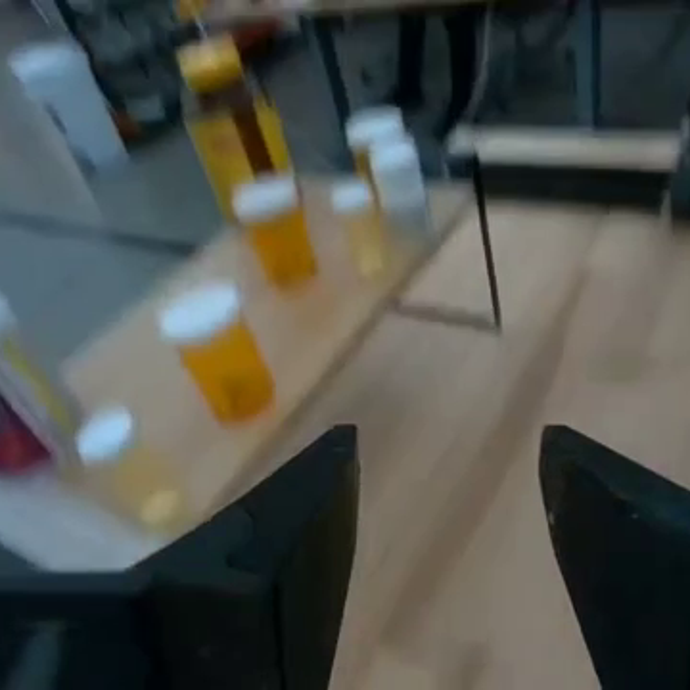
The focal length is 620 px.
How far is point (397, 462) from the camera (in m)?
0.51
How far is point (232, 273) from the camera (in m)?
0.49
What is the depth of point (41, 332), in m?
2.41
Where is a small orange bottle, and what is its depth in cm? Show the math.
Pixel: (206, 328)
Endpoints: (192, 292), (241, 419)
Size in the image = √((241 - 192)² + (419 - 292)²) = 136 px
True size ≈ 7.7 cm
Depth = focal length · true size / size in the image = 620 · 7.7 / 136 = 35.1 cm
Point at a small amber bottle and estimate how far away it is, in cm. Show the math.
Pixel: (234, 127)
Endpoints: (194, 140), (272, 108)
Size in the image = √((272 - 194)² + (140 - 108)²) = 84 px
True size ≈ 6.8 cm
Depth = focal length · true size / size in the image = 620 · 6.8 / 84 = 50.2 cm
